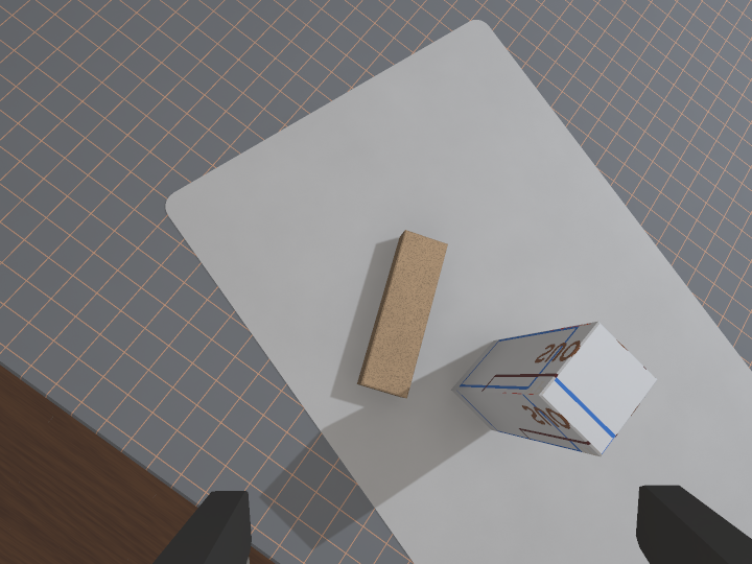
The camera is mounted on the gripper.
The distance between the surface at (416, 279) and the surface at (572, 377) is 4.7 in.
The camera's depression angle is 75 deg.
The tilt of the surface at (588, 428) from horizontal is 0 deg.
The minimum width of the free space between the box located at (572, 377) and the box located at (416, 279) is 1.2 in.
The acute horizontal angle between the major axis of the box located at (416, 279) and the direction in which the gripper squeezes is 73 deg.
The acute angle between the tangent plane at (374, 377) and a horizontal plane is 0 deg.
